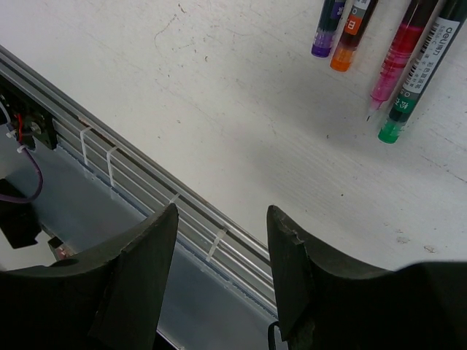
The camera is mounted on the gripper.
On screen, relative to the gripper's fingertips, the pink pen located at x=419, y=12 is higher.
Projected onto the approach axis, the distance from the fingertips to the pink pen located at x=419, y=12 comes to 4.4 centimetres.
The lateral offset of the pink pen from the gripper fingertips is 8.1 centimetres right.
